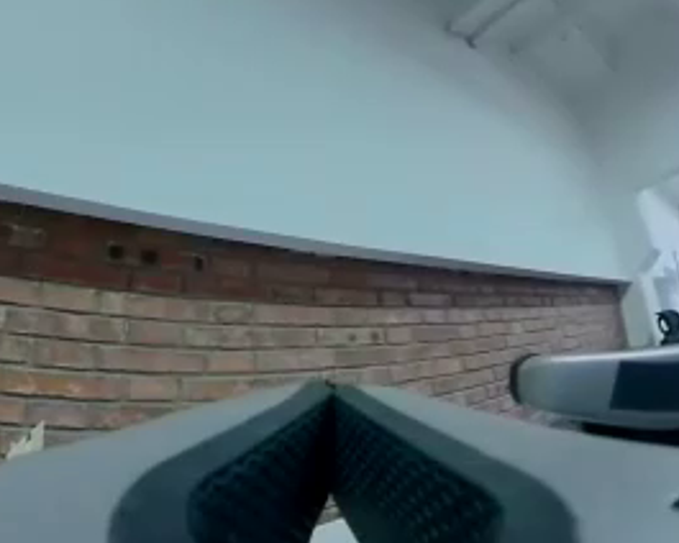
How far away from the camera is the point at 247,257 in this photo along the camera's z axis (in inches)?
39.36

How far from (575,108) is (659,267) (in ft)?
5.369

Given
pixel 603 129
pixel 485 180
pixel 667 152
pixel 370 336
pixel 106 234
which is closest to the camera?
pixel 106 234

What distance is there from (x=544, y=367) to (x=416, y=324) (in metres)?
1.166

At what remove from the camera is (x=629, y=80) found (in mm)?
2622

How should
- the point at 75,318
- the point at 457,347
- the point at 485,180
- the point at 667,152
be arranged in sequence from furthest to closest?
the point at 667,152 > the point at 485,180 > the point at 457,347 > the point at 75,318

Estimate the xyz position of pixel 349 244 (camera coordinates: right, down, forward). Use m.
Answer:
(0.028, -0.071, 1.034)

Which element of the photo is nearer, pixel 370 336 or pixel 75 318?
pixel 75 318

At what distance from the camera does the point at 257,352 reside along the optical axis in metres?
0.955

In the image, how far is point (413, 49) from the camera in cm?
155.9

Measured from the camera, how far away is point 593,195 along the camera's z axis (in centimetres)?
252.4

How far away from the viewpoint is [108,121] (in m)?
0.709

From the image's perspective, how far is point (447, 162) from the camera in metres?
1.443

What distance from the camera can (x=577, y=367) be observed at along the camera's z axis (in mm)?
149

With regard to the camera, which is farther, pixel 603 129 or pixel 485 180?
pixel 603 129

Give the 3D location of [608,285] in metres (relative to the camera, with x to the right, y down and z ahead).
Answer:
(1.985, 0.167, 2.590)

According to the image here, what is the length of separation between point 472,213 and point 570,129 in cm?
200.9

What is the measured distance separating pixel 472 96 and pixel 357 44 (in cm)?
76.0

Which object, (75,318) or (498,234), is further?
(498,234)

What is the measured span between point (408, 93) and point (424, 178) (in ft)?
1.293

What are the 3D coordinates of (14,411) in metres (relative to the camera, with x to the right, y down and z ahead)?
(-0.618, 0.297, 0.614)

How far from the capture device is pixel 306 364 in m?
1.026

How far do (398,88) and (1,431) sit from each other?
158.5 cm
